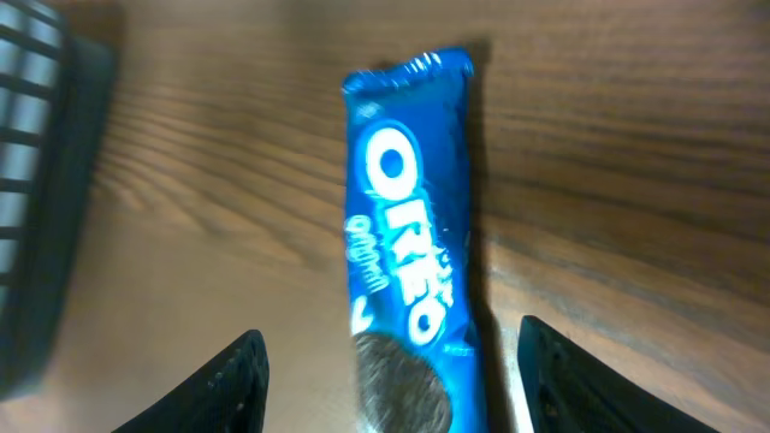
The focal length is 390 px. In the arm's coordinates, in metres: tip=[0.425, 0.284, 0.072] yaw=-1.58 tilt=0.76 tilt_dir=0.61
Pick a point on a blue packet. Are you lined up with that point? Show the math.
Blue packet: pixel (407, 203)
Going straight down, the gripper lands at: (454, 333)
Error right in the picture ≈ -0.015 m
Error up in the picture ≈ 0.048 m
Picture right, in the arm's axes = (cos(yaw), sin(yaw)) = (cos(-1.58), sin(-1.58)) = (-0.009, -1.000)
Picture up, in the arm's axes = (-sin(yaw), cos(yaw)) = (1.000, -0.009)
Move = error right * picture right + error up * picture up = -0.015 * (-0.009, -1.000) + 0.048 * (1.000, -0.009) = (0.048, 0.015) m
Goal = tip + move = (0.425, 0.284) + (0.048, 0.015) = (0.473, 0.299) m
Distance to move = sqrt(0.048^2 + 0.015^2) = 0.050 m
Lined up (within 0.02 m)? 0.050 >= 0.02, so no
